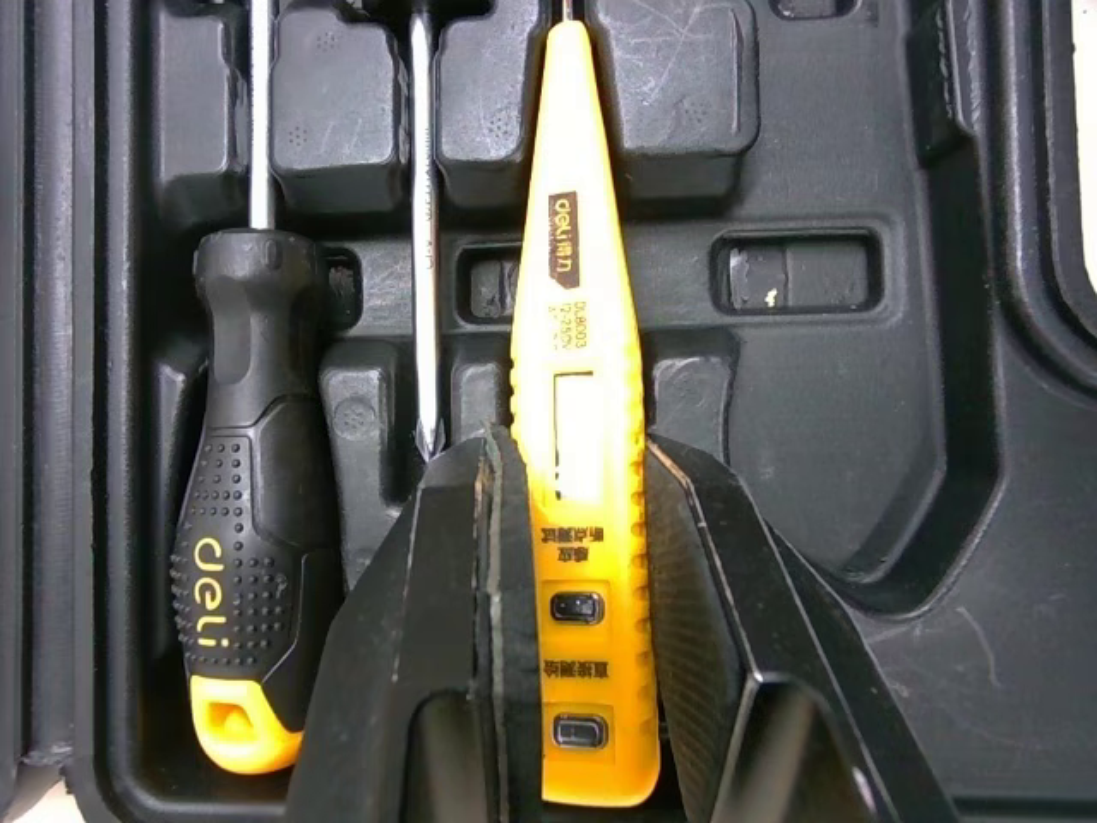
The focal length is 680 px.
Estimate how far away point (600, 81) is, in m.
0.104
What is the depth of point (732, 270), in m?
0.113
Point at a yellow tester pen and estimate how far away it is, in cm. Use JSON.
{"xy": [576, 403], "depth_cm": 9.6}
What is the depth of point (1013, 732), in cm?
9.9
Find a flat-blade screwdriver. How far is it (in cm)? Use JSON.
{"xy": [257, 582], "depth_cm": 9.8}
